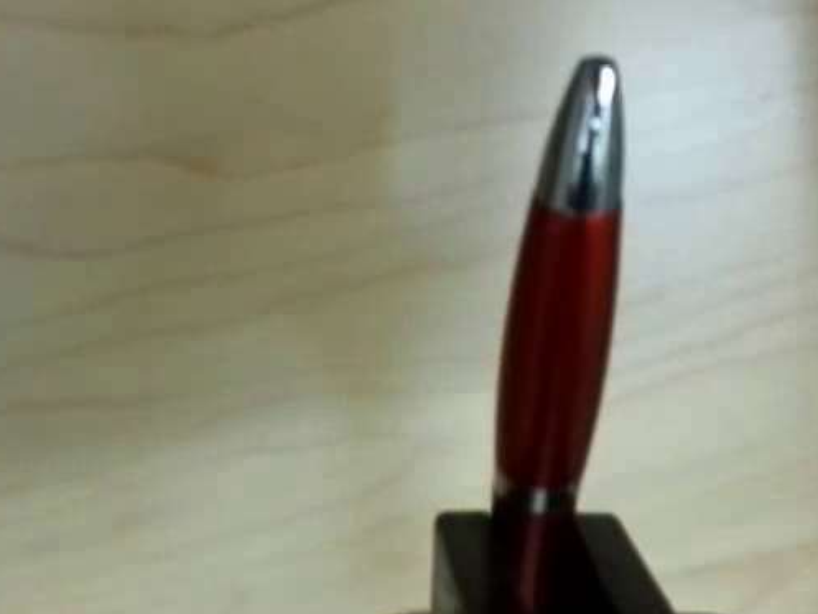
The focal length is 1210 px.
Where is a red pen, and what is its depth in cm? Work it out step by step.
Location: (563, 297)
Endpoints: (505, 340), (607, 355)
Size in pixels = √((607 - 505)² + (355 - 340)²) = 103 px
Real size ≈ 1.3 cm
Distance from the camera = focal length × real size / size in pixels = 1210 × 1.3 / 103 = 15.3 cm
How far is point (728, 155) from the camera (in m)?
0.228
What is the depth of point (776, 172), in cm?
23.1
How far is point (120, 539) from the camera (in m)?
0.240
